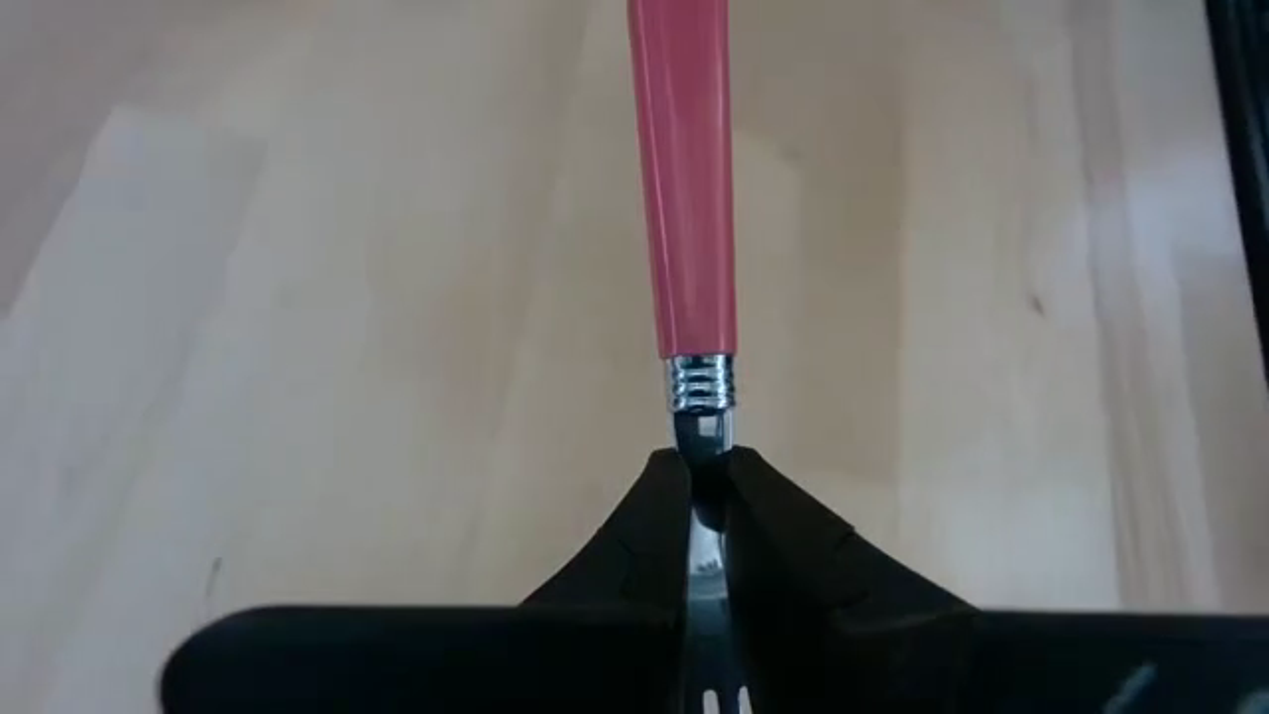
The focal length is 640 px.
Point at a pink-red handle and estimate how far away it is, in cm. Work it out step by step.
Location: (681, 125)
Endpoints: (645, 179), (731, 176)
Size in pixels = sqrt((731 - 645)^2 + (179 - 176)^2) = 86 px
Actual size: about 1.4 cm
Distance from the camera = focal length * actual size / size in pixels = 640 * 1.4 / 86 = 10.4 cm
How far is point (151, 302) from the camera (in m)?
0.189
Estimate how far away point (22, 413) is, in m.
0.174
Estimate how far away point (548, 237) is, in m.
0.224
